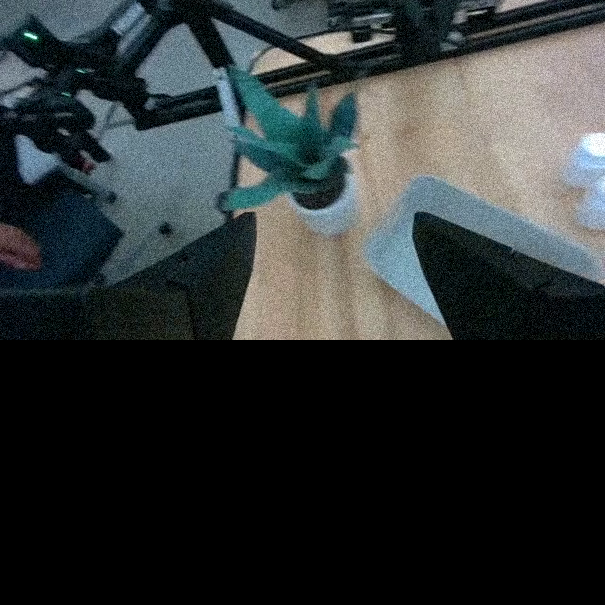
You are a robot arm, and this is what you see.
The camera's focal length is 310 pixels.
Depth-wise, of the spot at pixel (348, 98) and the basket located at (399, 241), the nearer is the spot at pixel (348, 98).
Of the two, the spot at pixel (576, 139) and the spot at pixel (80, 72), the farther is the spot at pixel (80, 72).
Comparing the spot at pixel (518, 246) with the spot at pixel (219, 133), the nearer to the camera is the spot at pixel (518, 246).
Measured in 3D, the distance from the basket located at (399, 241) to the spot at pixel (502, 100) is 30.4 centimeters.
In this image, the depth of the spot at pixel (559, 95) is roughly 47.7 centimeters.
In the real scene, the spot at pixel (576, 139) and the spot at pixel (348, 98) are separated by 35.9 centimeters, point to point.
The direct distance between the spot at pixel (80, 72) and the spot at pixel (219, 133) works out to 129.0 centimeters.
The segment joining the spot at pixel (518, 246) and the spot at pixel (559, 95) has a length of 29.1 centimeters.
